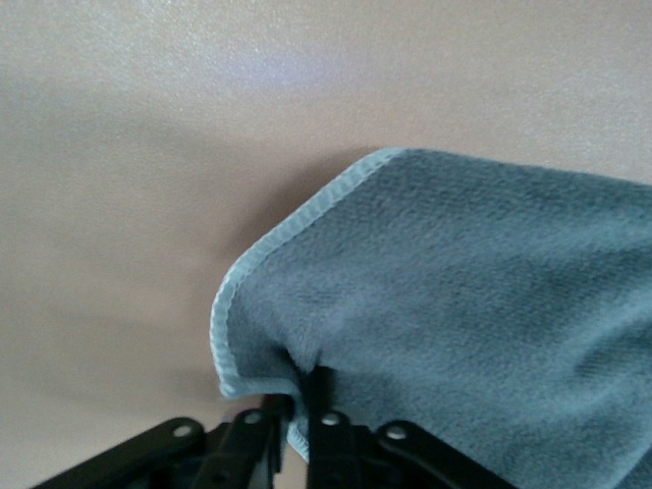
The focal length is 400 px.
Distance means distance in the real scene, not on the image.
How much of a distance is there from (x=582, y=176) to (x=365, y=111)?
0.073 metres

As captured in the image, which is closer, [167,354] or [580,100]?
[580,100]

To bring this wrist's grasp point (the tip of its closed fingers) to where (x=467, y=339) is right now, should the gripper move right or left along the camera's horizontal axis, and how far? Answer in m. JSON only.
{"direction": "right", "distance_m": 0.060}

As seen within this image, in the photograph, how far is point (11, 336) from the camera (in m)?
0.151

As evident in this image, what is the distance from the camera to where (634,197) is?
0.410 feet

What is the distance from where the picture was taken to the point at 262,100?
0.127m

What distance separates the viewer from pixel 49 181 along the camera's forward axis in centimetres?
13.4

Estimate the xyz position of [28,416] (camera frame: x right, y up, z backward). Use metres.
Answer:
(-0.124, -0.070, -0.161)

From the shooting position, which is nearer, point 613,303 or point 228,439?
point 228,439

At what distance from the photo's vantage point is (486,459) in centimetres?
15.1

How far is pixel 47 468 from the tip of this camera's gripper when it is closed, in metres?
0.117

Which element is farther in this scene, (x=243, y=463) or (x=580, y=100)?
(x=580, y=100)

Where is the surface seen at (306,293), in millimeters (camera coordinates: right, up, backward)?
(-7, -16, -131)

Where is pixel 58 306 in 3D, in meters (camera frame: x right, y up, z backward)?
(-0.102, -0.023, -0.147)

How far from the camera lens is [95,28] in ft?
0.395

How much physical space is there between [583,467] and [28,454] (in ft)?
0.741

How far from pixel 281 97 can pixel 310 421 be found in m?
0.102

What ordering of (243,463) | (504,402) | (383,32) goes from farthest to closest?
(504,402) > (383,32) > (243,463)

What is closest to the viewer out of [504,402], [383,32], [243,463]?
[243,463]

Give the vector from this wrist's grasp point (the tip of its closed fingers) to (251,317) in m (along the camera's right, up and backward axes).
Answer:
(-0.015, 0.036, 0.031)

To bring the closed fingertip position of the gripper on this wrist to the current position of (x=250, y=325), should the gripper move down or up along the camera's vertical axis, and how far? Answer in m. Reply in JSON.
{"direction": "up", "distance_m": 0.033}

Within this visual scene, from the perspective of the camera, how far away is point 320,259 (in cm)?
12.9

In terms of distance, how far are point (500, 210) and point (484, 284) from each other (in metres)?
0.027

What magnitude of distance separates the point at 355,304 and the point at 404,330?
0.069ft

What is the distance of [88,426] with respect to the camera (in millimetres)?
163

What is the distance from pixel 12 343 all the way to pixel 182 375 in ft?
0.217

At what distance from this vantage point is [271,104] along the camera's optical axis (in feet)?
0.419
